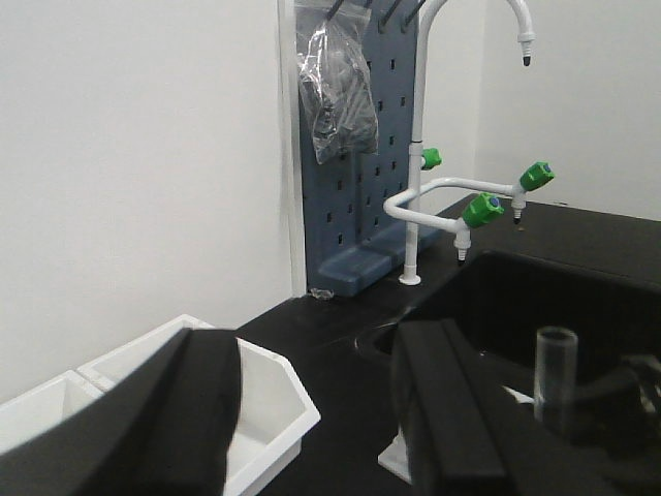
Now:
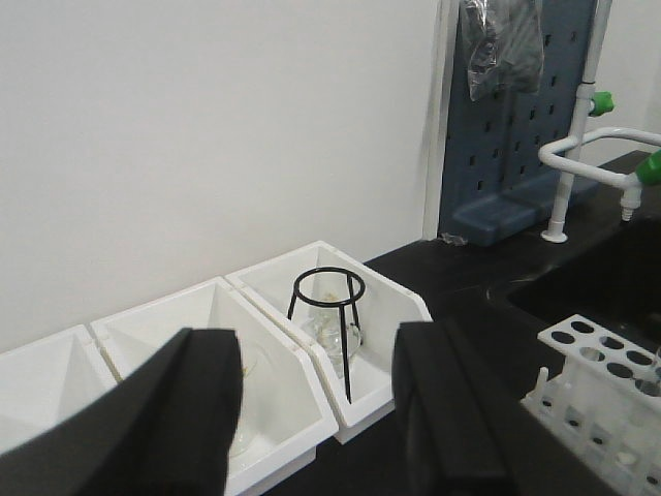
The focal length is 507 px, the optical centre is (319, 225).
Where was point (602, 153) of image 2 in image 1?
[444, 199]
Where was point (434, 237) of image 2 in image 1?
[303, 293]
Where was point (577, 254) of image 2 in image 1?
[431, 294]
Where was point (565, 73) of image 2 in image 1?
[400, 133]
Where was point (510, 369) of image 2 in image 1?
[380, 415]
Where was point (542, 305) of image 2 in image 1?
hidden
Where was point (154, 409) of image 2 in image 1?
on the gripper
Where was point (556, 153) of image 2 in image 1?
[398, 205]
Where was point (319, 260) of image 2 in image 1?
hidden
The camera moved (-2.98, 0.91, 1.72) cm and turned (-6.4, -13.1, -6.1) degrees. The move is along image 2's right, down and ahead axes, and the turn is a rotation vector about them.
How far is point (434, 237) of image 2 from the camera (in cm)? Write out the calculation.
In image 1: (303, 293)
Lens distortion: small
With the camera's turn undone = (303, 293) rotated by (6.4, 13.1, 6.1) degrees = (416, 241)
Shift in x = 416 - 434 = -18 px
Pixels from centre = 416 - 319 = 97 px
Depth = (focal length · move right - pixels from centre · move ahead) / shift = (507 · (-2.98) - 97 · 1.72) / (-18) = (-1510.86 - 166.84) / (-18) = -1677.7 / (-18) = 93.2 cm
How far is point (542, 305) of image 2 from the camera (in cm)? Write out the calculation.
In image 1: hidden, so can't triangulate
Depth ≈ 85.1 cm
